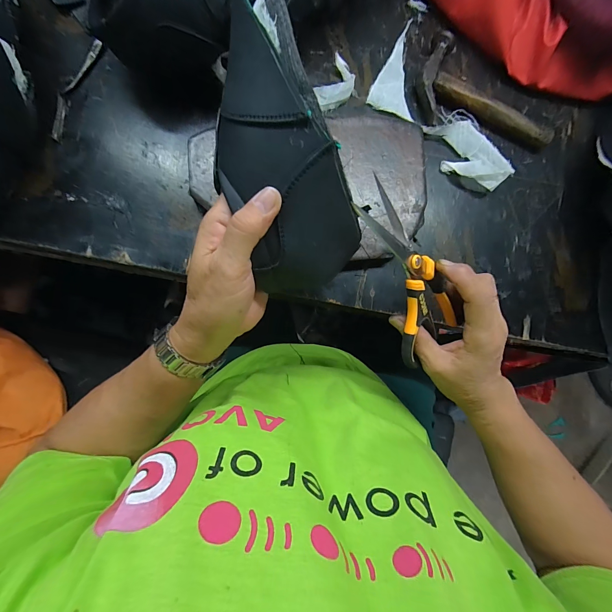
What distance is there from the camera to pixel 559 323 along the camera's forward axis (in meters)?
0.39

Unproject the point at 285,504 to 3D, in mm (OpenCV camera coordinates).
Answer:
(-12, 118, 181)

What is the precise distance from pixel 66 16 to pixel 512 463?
0.67 metres

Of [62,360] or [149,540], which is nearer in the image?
[149,540]

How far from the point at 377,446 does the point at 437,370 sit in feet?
0.30

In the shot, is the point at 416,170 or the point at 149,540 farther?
the point at 416,170

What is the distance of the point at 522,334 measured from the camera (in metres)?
0.39

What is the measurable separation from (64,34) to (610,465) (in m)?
1.87

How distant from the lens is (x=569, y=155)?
412mm

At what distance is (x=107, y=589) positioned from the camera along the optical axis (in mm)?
137

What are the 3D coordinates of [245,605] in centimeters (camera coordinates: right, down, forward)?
(-2.7, 13.5, 13.8)

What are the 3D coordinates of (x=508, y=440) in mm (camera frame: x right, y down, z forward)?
(190, 126, 286)

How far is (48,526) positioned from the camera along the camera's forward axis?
179mm

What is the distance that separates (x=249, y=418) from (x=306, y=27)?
18.32 inches

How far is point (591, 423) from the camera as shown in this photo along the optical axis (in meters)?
1.17

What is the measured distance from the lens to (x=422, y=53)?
0.40 metres

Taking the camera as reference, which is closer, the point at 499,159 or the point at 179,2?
the point at 179,2

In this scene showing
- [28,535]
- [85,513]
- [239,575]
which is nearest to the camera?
[239,575]

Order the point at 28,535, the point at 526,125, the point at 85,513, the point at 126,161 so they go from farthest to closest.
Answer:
the point at 526,125, the point at 126,161, the point at 85,513, the point at 28,535

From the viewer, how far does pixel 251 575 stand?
0.486ft

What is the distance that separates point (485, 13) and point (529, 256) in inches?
11.87

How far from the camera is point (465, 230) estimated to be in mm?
387
